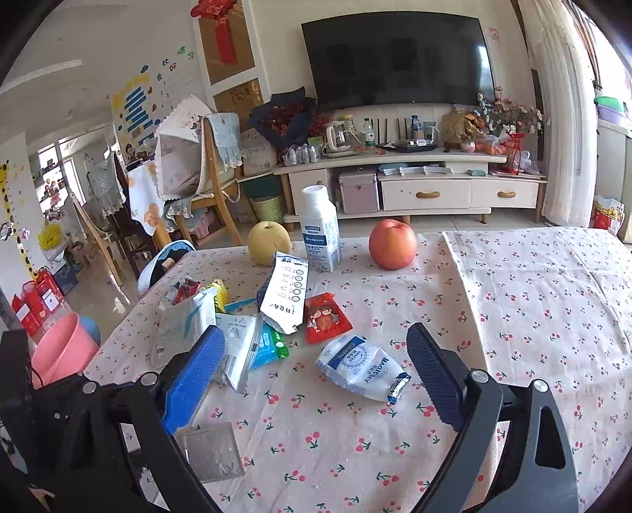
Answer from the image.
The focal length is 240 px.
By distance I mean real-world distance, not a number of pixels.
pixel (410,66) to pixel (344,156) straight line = 0.79 m
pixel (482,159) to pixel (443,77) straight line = 0.60 m
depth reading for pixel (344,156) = 1.36 m
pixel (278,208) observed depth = 1.65 m
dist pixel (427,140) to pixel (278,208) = 1.08 m
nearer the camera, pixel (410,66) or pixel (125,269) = pixel (410,66)
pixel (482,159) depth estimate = 1.09 m
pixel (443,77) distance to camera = 1.06 m
